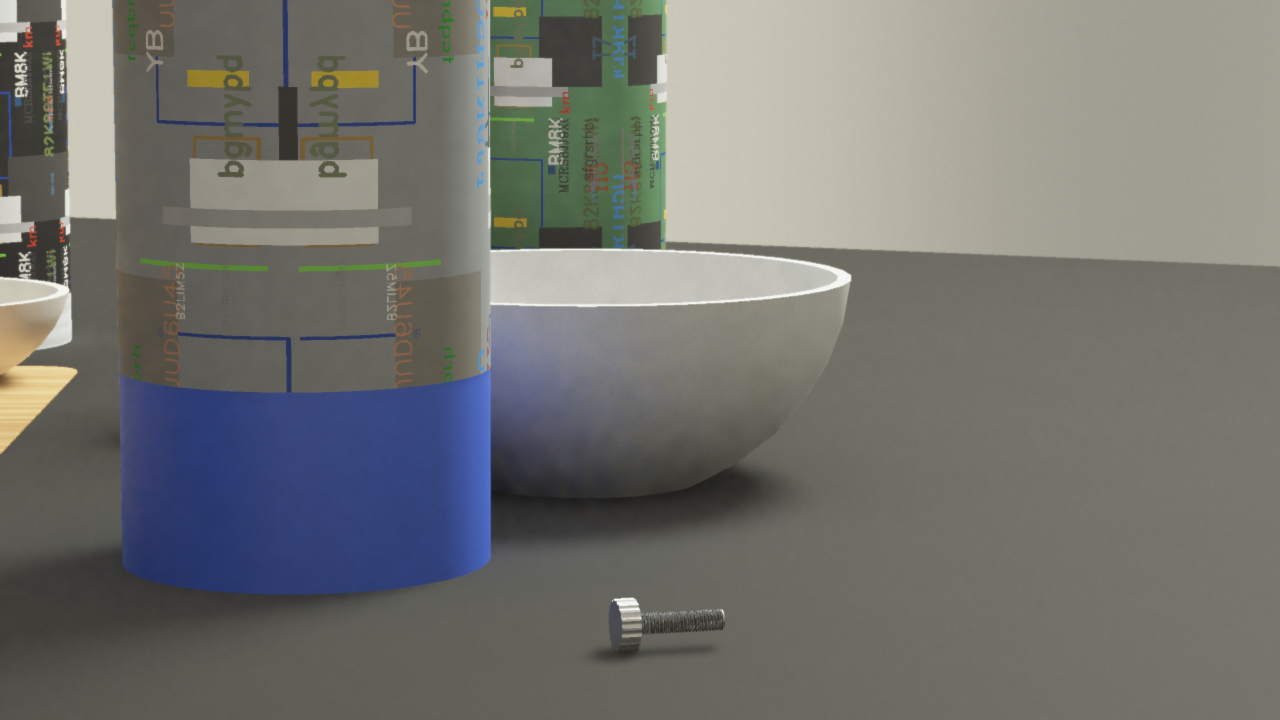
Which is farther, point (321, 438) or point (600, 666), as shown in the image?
point (321, 438)

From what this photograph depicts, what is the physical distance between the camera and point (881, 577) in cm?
68.3

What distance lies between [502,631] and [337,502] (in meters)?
0.052

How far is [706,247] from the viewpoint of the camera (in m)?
1.347

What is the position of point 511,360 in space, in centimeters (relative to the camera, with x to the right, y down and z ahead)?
(-2.8, 0.0, 73.9)

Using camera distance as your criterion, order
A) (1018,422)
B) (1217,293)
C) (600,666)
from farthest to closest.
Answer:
(1217,293), (1018,422), (600,666)

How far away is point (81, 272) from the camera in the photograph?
4.094 ft

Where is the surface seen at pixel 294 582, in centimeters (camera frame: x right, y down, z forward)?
(-6.8, 4.4, 66.4)

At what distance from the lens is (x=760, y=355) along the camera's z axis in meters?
0.752

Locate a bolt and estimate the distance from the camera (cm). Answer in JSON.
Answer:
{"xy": [638, 625], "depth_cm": 61.0}

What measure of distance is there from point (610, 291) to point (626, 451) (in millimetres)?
106

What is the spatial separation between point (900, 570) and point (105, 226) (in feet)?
2.605

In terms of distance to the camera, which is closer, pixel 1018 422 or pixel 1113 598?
pixel 1113 598

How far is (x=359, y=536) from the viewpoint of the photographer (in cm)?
66.5

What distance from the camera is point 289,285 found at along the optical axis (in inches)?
25.83

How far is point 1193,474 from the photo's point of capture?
2.655 ft

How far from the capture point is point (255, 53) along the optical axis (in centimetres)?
65.1

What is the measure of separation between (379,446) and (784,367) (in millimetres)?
128
